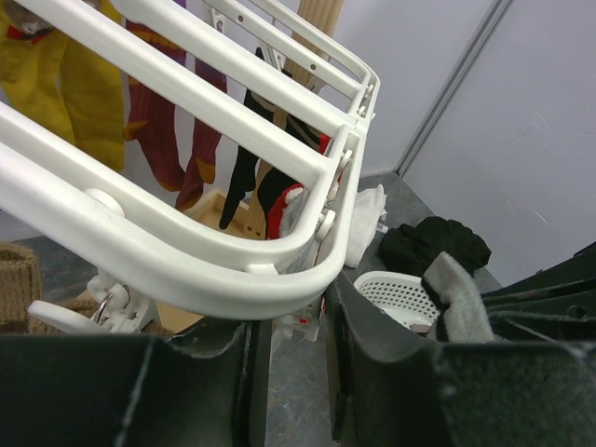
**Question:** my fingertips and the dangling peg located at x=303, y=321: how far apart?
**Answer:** 2.3 centimeters

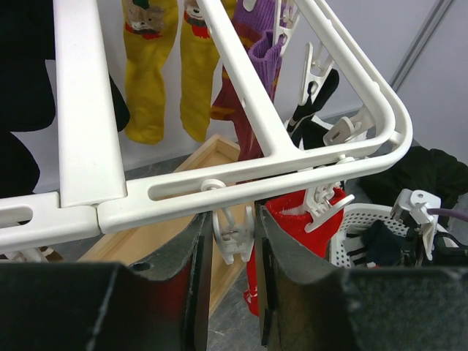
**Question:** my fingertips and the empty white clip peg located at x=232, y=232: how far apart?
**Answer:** 1.1 centimeters

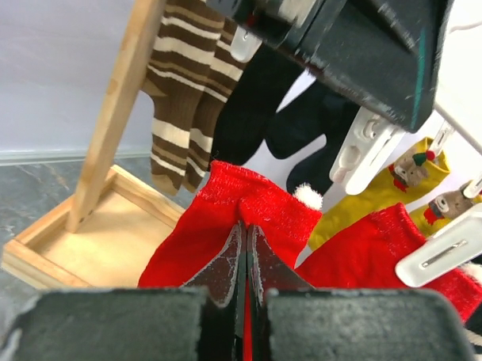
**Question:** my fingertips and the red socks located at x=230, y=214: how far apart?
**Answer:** 1.3 centimeters

